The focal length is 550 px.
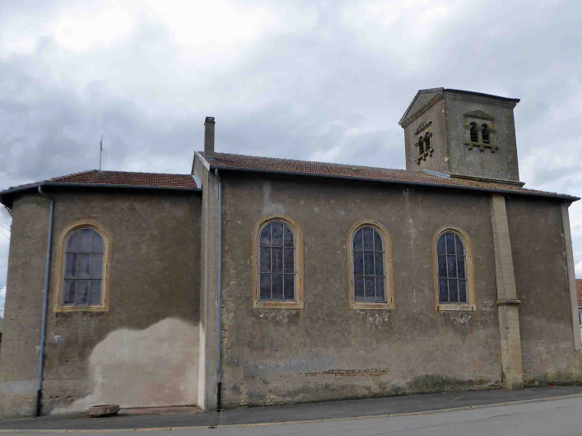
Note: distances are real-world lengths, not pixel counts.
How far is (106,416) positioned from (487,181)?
16446 mm

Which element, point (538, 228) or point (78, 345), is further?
point (538, 228)

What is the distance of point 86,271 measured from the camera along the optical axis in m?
14.7

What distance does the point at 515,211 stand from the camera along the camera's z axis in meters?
17.6

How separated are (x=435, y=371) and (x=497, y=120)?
39.8 ft

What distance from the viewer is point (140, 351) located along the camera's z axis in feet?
47.5

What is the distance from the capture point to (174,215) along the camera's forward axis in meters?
15.5

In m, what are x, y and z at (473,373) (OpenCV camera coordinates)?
(5.28, 4.49, 15.77)

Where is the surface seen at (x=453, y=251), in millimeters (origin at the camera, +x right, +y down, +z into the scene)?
(4962, 1015, 16604)

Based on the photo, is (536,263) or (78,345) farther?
(536,263)

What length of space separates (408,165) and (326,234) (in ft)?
35.6

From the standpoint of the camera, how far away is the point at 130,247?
14997 millimetres

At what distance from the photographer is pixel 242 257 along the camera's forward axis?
1443 cm

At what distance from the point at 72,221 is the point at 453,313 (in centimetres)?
1110

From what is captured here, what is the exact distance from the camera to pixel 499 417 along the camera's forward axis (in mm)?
11546

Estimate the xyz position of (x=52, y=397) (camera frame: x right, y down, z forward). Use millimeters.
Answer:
(-5998, 4519, 13678)

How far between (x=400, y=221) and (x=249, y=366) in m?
6.09

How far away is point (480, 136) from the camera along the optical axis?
22427 mm

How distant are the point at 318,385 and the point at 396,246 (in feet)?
14.9

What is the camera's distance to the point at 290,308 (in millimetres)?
14459
